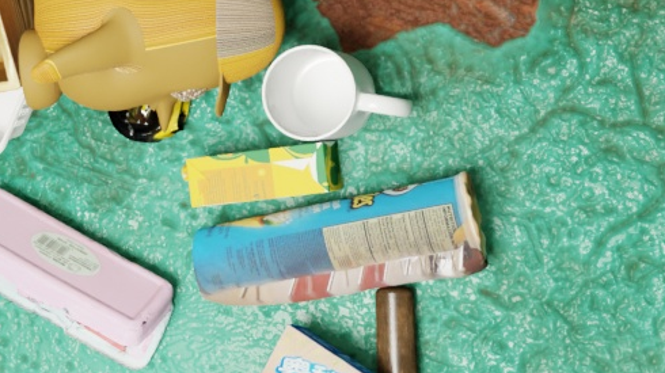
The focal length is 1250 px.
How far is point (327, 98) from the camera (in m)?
0.958
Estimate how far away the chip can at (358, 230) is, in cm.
100.4
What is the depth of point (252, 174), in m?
1.012
